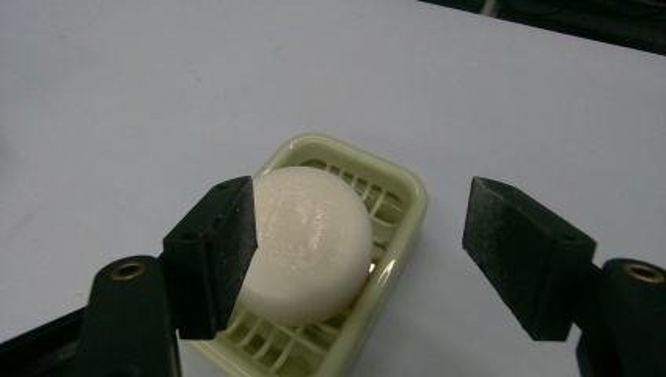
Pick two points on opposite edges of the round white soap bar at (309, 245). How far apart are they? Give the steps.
Physical span ≈ 6.5 cm
Edge pixels: (300, 324), (318, 170)
Apparent span = √((318 - 300)² + (324 - 170)²) = 155 px
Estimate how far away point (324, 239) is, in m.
0.136
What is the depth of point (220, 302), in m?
0.074
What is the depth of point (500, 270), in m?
0.085
